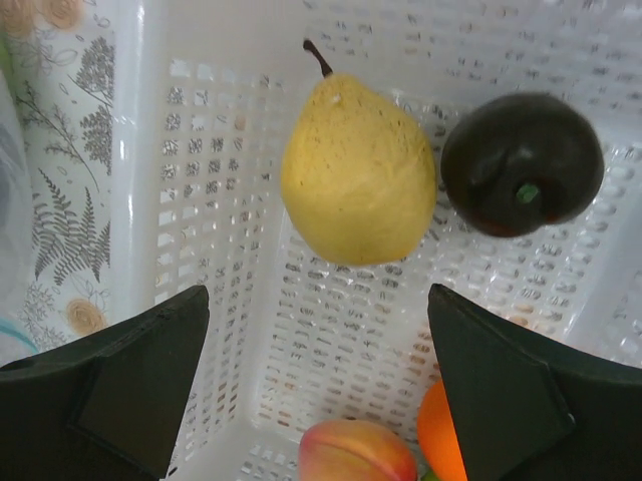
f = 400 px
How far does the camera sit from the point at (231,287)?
Along the camera's viewing axis, the point at (231,287) is 23.7 cm out.
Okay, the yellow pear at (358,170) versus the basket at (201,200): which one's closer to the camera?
Weighing the yellow pear at (358,170) against the basket at (201,200) for camera distance, the nearer is the yellow pear.
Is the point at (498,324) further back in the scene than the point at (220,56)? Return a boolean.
False
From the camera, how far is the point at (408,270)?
From the viewpoint of this photo, the point at (408,270) is 24.3 cm away.
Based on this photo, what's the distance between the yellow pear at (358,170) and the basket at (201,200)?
The estimated distance from the basket at (201,200) to the yellow pear at (358,170) is 7.9 cm.
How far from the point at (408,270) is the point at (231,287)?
The distance of the point at (231,287) from the point at (408,270) is about 10.9 cm.
